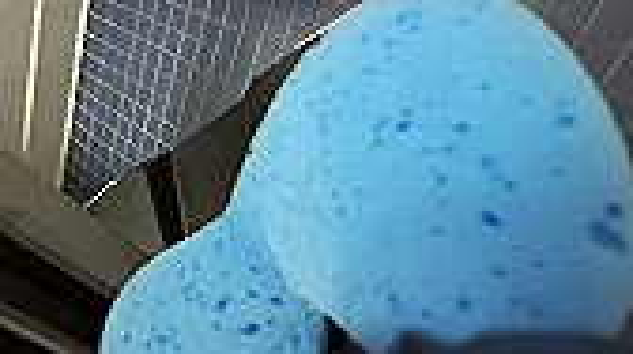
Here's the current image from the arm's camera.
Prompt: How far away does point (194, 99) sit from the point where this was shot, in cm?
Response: 74.8 cm.

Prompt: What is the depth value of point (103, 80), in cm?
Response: 88.9 cm.

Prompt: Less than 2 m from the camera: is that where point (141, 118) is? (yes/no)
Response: Yes.

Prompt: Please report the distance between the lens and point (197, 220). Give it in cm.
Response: 45.6 cm.

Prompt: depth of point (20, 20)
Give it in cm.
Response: 80.9 cm.

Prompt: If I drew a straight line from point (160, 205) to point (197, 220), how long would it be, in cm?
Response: 5.7 cm.

